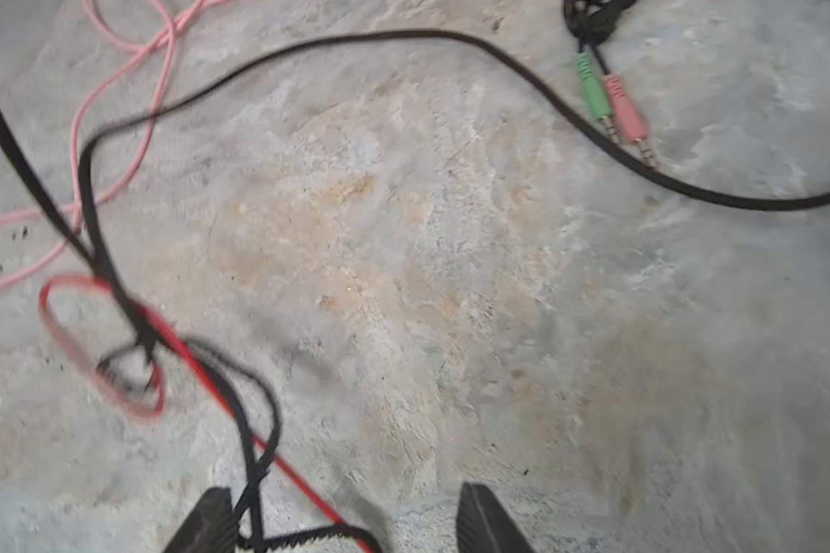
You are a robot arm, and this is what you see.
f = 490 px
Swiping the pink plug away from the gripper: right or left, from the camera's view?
right
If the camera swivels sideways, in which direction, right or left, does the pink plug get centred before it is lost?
right
